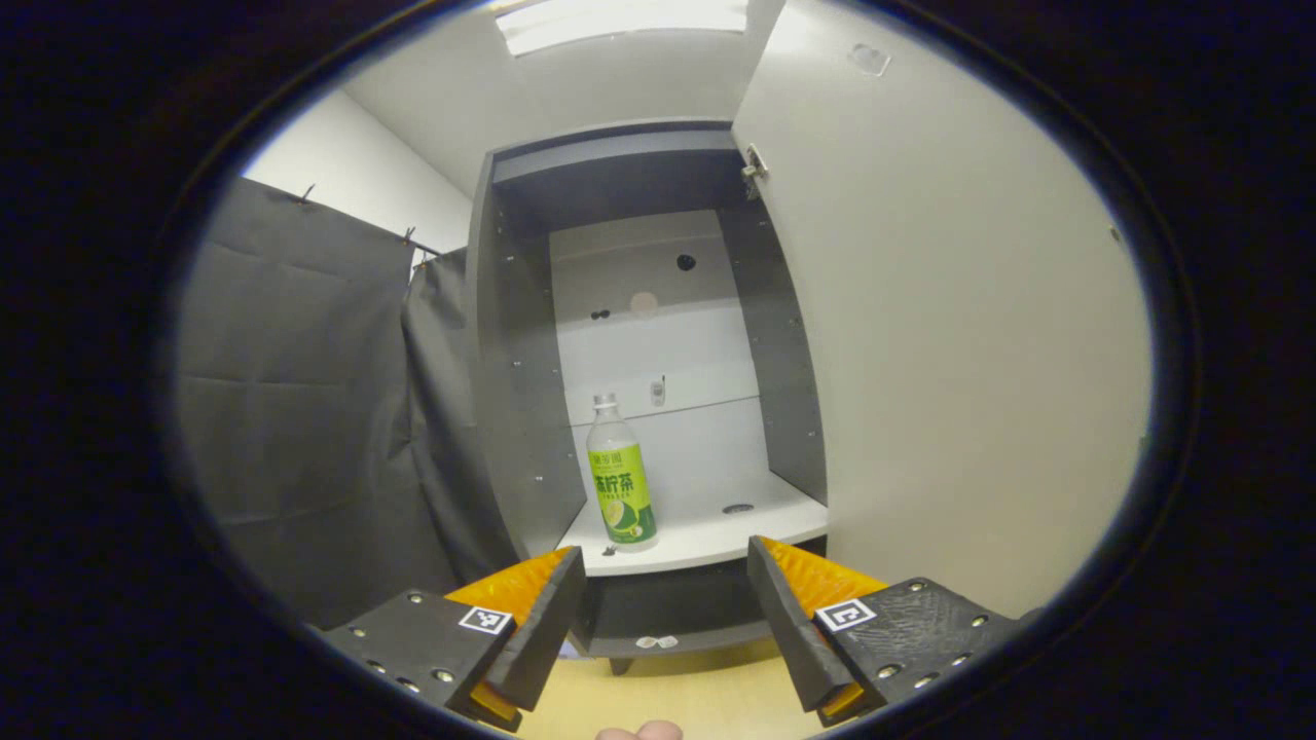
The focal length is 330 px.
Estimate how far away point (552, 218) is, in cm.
54.8
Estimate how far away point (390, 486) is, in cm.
70.3
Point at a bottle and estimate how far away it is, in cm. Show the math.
Location: (610, 443)
Edge pixels: (592, 475), (642, 464)
Apparent size = sqrt((642 - 592)**2 + (475 - 464)**2) = 51 px
Actual size ~ 5.9 cm
Distance from the camera = focal length * actual size / apparent size = 330 * 5.9 / 51 = 38.2 cm
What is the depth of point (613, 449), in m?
0.359
